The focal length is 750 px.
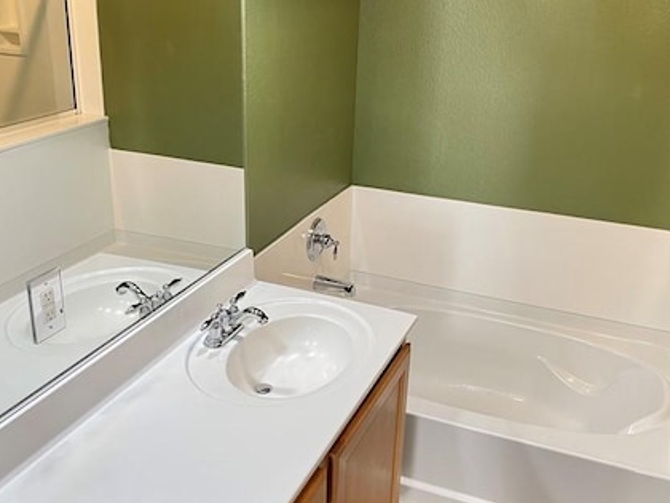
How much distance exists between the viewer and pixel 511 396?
8.91ft

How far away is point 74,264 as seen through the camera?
1.47 meters

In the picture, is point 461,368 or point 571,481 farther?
point 461,368

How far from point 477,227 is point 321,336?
105 cm

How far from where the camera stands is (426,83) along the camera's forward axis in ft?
8.60

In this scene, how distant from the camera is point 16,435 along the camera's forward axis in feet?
4.04

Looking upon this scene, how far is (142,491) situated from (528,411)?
1759mm

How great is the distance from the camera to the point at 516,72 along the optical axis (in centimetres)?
249

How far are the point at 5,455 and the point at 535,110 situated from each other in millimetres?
1941

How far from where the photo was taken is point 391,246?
2896mm

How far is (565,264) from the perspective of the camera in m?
2.65

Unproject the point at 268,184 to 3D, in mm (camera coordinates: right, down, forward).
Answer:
(-190, -193, 2155)

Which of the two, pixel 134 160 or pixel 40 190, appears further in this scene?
pixel 134 160

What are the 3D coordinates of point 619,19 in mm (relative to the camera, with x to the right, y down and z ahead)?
(887, -720, 2317)

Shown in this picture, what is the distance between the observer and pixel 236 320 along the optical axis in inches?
70.0

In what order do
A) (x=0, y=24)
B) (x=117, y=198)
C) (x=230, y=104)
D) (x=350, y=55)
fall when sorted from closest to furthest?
(x=0, y=24) < (x=117, y=198) < (x=230, y=104) < (x=350, y=55)

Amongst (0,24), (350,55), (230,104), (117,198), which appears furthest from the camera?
(350,55)

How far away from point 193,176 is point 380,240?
3.87ft

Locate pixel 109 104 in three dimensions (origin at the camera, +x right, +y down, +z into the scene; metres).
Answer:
(-0.48, -0.31, 1.58)

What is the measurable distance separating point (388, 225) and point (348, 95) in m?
0.53

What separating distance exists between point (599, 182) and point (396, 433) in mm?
1213

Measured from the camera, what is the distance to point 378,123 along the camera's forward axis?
2747 millimetres

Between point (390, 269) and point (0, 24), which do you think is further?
point (390, 269)
